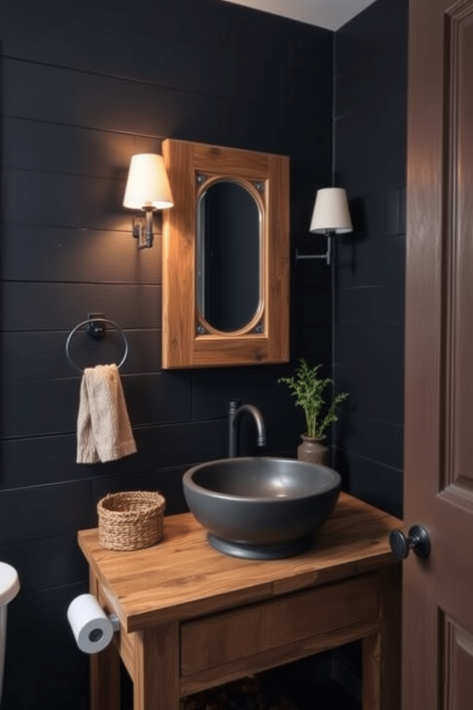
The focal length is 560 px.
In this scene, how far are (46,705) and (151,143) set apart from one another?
1.64 metres

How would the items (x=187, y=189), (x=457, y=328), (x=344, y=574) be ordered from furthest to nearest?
(x=187, y=189) > (x=344, y=574) > (x=457, y=328)

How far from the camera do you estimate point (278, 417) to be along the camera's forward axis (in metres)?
1.92

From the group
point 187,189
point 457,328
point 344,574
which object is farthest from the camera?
point 187,189

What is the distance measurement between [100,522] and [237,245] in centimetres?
92

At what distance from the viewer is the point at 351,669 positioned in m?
1.92

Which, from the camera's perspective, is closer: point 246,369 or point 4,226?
point 4,226

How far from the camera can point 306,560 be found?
53.7 inches

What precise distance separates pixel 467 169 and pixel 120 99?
1088 mm

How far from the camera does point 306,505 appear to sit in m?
1.28

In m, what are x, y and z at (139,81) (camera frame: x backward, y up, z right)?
(-1.66, 0.80, -0.29)

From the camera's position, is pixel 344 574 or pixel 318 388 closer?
pixel 344 574

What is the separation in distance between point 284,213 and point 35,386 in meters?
0.95

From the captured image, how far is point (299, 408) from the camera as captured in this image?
6.42ft

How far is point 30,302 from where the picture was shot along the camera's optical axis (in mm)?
1534

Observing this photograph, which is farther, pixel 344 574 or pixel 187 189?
pixel 187 189

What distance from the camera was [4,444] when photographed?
4.97 ft

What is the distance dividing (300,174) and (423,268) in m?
1.00

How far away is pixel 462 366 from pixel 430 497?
26 centimetres

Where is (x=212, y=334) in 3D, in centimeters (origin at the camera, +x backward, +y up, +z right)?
(-176, 6, -7)

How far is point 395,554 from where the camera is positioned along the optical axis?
3.54ft

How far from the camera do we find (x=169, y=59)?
1.70 meters

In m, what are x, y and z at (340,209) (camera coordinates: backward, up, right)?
(-1.78, 0.46, 0.33)
